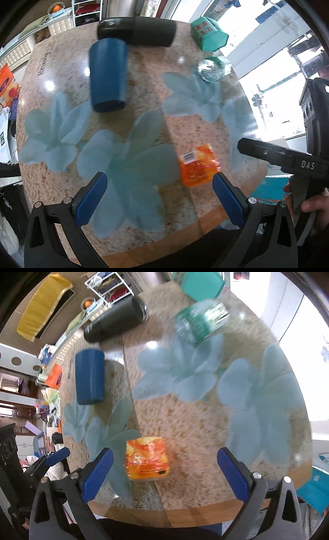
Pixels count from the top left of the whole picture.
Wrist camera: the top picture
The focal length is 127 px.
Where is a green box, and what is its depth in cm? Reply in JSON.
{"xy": [208, 36], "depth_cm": 25.1}
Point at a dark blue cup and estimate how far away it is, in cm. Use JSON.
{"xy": [107, 74], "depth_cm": 15.2}
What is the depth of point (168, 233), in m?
0.190
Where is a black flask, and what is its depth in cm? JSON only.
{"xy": [137, 30], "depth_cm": 18.9}
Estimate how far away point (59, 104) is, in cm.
17.1
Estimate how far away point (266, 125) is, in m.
1.602
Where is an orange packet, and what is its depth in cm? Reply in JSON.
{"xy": [198, 165], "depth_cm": 17.1}
